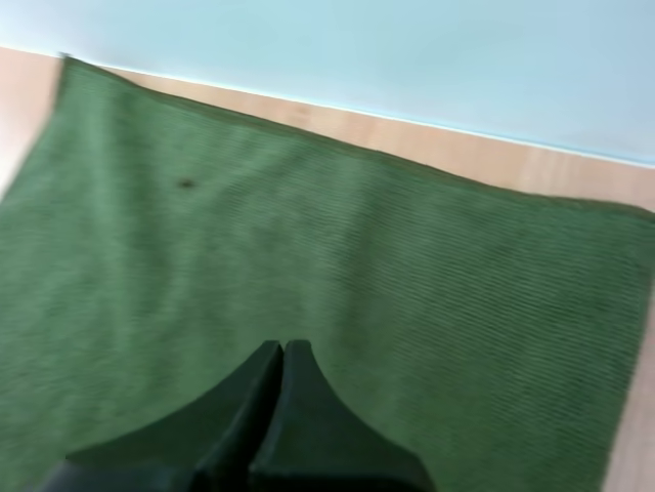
**Question:** How far is the spot at column 43, row 350 from where the picture was taken in centimetres? Number only.
**Answer:** 24.6

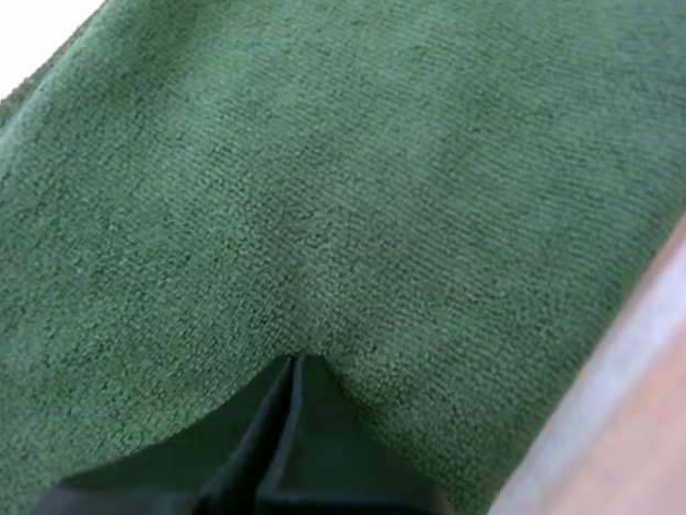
**Question:** How far is the spot at column 332, row 141 from where the picture was taken in centimetres? Number only.
**Answer:** 12.0

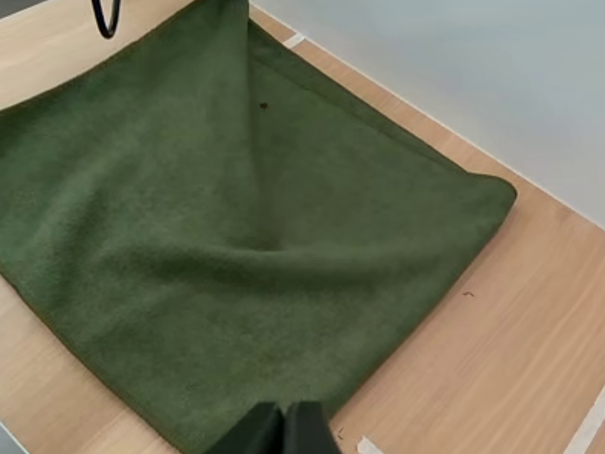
**Question:** How far is the spot at column 25, row 43 from where the picture was taken in centimetres? Number only.
**Answer:** 62.0

